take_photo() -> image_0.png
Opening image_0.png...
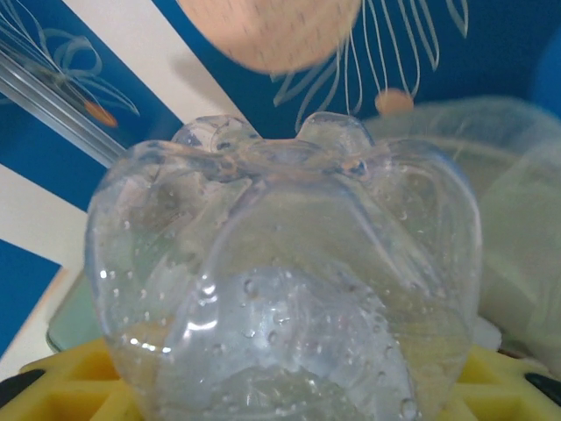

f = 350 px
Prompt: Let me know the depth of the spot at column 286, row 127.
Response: 41.4 centimeters

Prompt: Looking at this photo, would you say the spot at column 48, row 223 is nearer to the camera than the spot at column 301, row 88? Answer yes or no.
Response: no

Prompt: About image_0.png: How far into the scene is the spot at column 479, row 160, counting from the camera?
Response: 17.2 centimeters

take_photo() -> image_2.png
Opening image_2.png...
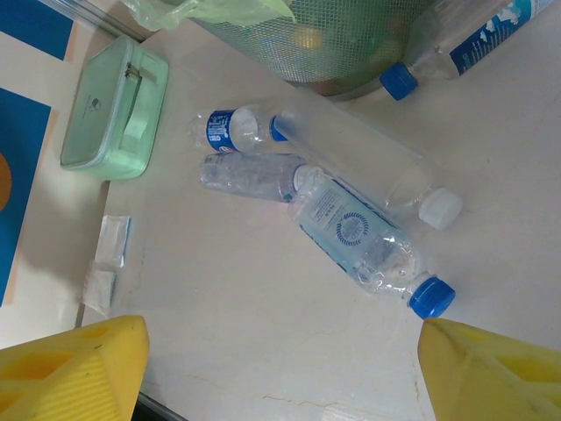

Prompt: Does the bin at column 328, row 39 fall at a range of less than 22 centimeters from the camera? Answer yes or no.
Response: no

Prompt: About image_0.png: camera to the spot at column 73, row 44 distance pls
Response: 43.3 centimeters

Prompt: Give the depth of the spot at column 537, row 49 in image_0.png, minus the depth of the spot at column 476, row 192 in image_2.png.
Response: -5.7 centimeters

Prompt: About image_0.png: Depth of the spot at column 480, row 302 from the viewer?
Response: 29.7 centimeters

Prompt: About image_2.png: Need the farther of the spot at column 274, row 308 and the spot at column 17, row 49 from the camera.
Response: the spot at column 17, row 49

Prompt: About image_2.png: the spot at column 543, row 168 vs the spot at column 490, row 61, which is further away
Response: the spot at column 490, row 61

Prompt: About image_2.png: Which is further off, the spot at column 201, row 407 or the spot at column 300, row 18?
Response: the spot at column 201, row 407

